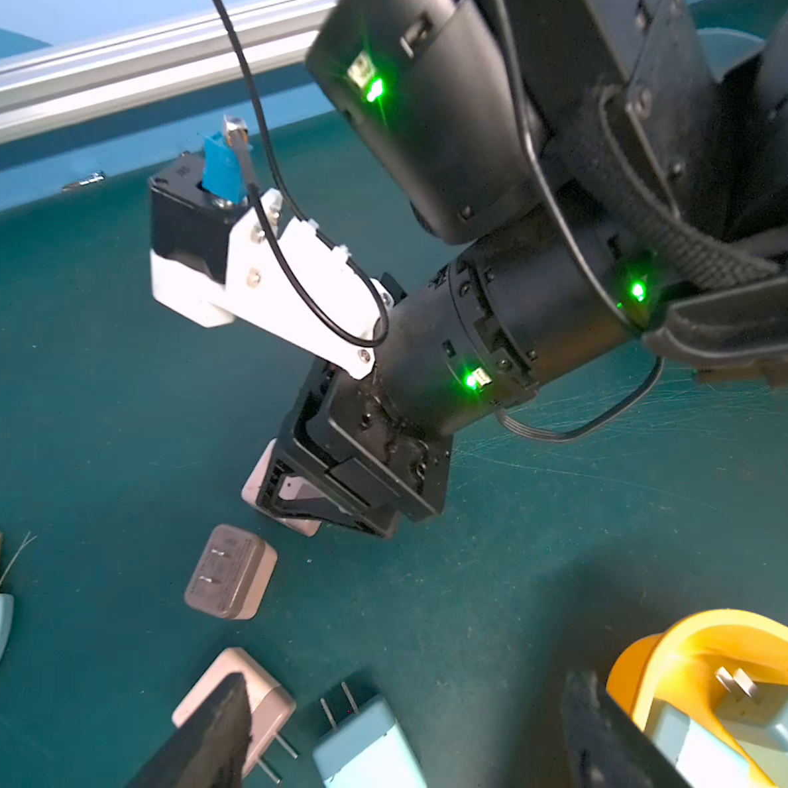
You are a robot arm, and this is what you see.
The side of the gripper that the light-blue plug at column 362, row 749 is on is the left.
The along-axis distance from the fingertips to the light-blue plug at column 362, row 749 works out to 5.9 centimeters.
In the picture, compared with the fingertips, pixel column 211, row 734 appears lower.
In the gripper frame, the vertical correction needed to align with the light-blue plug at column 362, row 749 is 13.9 centimeters down.
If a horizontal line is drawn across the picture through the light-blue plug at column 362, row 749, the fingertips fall above it.
